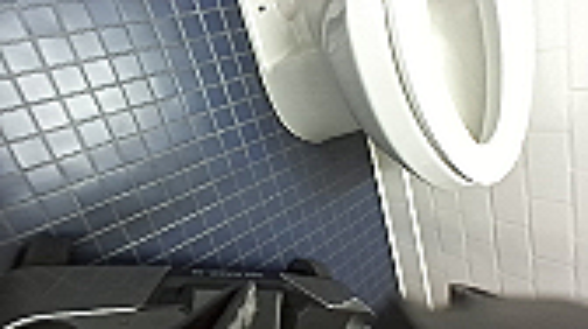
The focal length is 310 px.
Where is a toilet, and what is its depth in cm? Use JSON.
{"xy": [404, 71], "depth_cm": 41.0}
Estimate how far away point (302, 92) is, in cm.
72.6
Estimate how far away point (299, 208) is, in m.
0.885
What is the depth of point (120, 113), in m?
0.630
